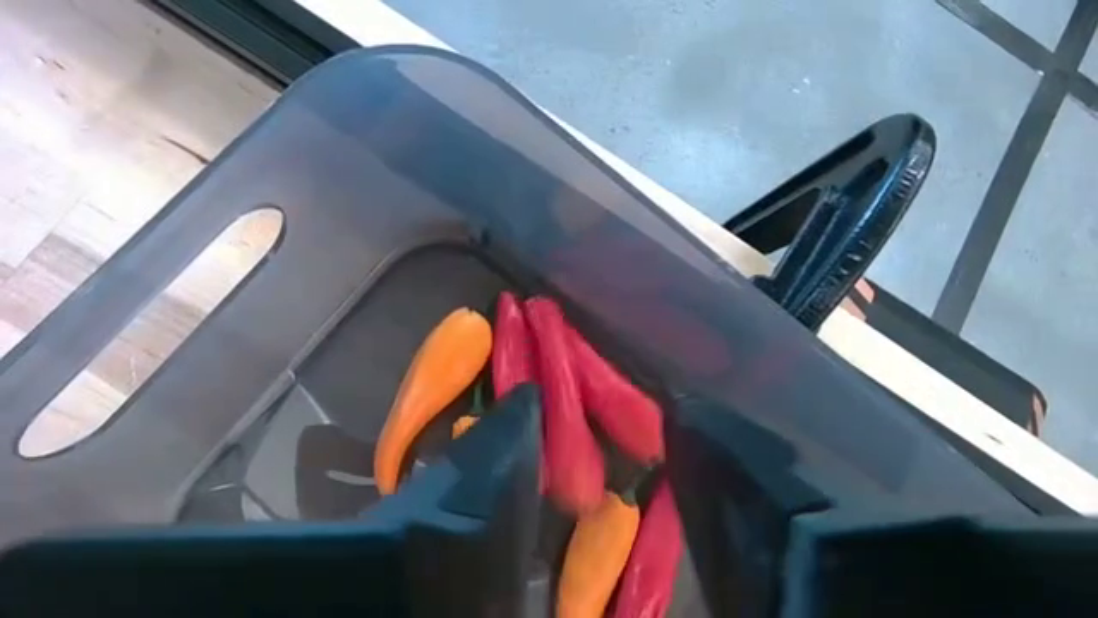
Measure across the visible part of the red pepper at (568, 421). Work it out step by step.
Real span ≈ 5.8 cm
Endpoints: (554, 300), (580, 511)
Apparent span = √((580 - 554)² + (511 - 300)²) = 213 px
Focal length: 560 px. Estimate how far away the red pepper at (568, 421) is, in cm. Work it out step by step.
Distance = focal length · real span / apparent span = 560 · 5.8 / 213 = 15.2 cm
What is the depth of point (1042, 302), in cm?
123.8
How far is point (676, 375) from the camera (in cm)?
17.1
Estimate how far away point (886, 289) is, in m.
1.19
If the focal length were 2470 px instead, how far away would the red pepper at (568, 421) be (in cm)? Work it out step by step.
Distance = focal length · real span / apparent span = 2470 · 5.8 / 213 = 67.3 cm
